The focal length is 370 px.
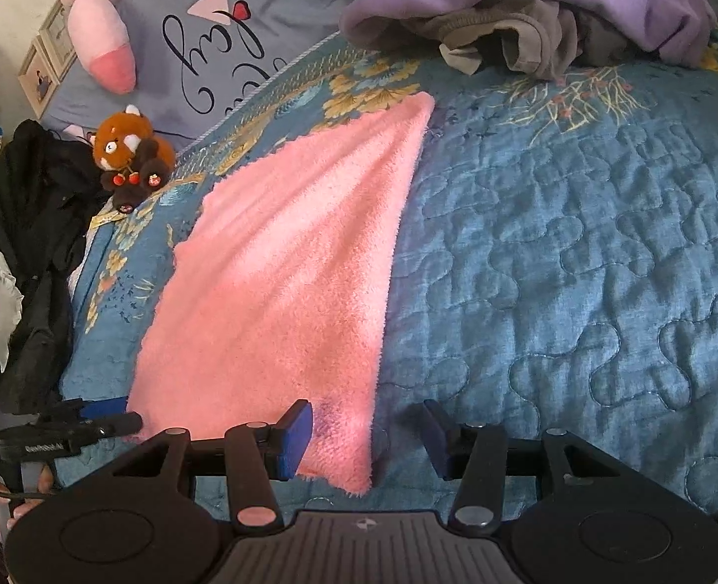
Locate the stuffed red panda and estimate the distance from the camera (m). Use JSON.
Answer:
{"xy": [131, 157], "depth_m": 0.642}

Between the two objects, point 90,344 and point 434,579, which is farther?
point 90,344

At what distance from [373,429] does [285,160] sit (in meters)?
0.276

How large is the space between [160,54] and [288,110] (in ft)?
1.534

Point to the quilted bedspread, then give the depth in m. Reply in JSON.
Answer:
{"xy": [589, 285], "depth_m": 0.145}

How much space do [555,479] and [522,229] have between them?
14.6cm

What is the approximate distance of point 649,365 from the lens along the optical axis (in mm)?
114

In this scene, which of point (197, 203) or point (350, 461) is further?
point (197, 203)

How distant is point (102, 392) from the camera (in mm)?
416

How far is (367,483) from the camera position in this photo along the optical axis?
0.500ft

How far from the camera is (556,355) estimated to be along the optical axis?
0.456 ft

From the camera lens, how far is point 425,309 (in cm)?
18.5

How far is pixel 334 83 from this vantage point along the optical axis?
435 mm

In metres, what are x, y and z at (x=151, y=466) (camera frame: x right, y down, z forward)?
(-0.049, 0.039, 0.069)

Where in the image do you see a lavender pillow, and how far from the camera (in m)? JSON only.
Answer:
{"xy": [208, 41], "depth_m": 0.591}

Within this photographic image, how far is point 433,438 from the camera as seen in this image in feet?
0.347

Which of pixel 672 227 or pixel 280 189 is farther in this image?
pixel 280 189

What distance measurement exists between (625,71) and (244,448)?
0.346 meters

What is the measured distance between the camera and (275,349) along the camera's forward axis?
195 millimetres

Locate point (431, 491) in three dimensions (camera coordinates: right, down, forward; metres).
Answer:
(0.031, 0.085, 0.139)
